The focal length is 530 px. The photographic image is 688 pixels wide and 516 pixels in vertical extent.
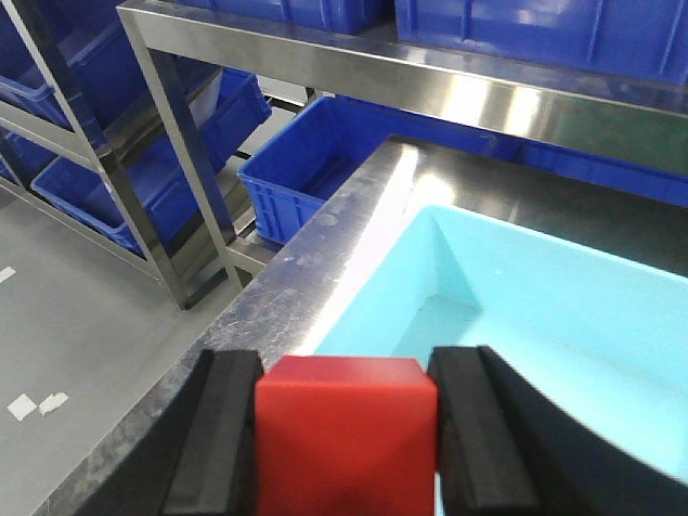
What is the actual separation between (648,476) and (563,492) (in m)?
0.012

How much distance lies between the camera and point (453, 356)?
10.6 centimetres

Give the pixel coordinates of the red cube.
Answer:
(346, 441)

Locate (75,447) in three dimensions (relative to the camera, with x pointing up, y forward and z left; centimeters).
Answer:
(-42.6, 122.9, 60.5)

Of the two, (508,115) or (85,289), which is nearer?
(508,115)

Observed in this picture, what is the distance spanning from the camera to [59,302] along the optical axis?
155.0 cm

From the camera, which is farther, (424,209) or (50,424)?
(50,424)

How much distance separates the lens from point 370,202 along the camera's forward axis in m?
0.572

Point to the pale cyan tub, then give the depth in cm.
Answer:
(560,311), 40.4 cm

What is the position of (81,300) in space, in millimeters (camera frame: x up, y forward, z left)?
(-122, 1551, 753)

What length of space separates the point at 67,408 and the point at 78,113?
0.725m

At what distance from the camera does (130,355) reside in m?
1.401

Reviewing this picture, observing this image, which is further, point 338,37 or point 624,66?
point 338,37

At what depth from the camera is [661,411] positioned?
38.0cm

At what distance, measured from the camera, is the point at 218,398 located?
0.312 ft

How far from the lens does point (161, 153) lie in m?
1.376

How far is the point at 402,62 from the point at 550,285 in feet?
0.972

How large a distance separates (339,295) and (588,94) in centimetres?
29.2

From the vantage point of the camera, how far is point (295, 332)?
46.2cm
